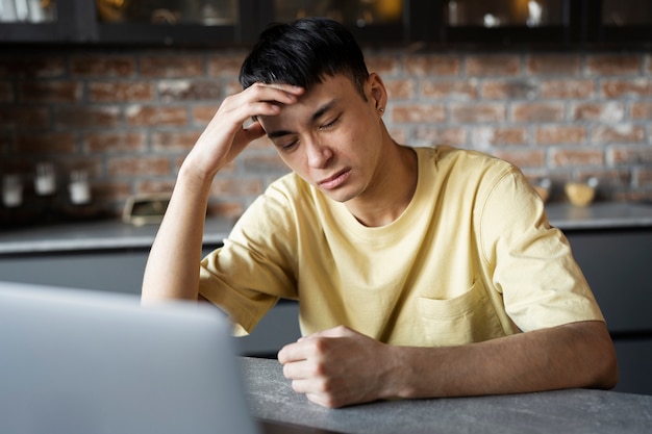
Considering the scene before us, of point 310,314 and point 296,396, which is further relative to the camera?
point 310,314

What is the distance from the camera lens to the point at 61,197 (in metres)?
2.70

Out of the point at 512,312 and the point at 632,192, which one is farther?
the point at 632,192

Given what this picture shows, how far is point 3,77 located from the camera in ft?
8.57

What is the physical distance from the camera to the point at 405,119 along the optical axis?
2758 mm

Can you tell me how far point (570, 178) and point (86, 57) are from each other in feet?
6.29

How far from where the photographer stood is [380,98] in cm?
137

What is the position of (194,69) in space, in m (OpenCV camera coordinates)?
(-0.49, -0.55, 2.68)

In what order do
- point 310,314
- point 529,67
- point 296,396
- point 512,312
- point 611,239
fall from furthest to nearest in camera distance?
point 529,67 → point 611,239 → point 310,314 → point 512,312 → point 296,396

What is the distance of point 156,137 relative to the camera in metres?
2.70

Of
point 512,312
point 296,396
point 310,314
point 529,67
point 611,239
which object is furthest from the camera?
point 529,67

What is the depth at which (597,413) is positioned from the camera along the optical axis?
0.83 meters

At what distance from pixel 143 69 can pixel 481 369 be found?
2102mm

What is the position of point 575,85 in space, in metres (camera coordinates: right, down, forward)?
(0.98, -0.52, 2.81)

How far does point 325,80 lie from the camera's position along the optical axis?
3.98 ft

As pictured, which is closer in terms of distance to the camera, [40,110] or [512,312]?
[512,312]

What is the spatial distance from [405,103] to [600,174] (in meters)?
0.84

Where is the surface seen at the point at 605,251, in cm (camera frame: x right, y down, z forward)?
(90, 11, 230)

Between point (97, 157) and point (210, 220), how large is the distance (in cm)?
49

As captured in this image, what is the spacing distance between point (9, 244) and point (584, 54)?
2197 mm

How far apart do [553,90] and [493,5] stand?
49 centimetres

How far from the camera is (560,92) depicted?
281 centimetres

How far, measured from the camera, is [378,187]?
131 centimetres
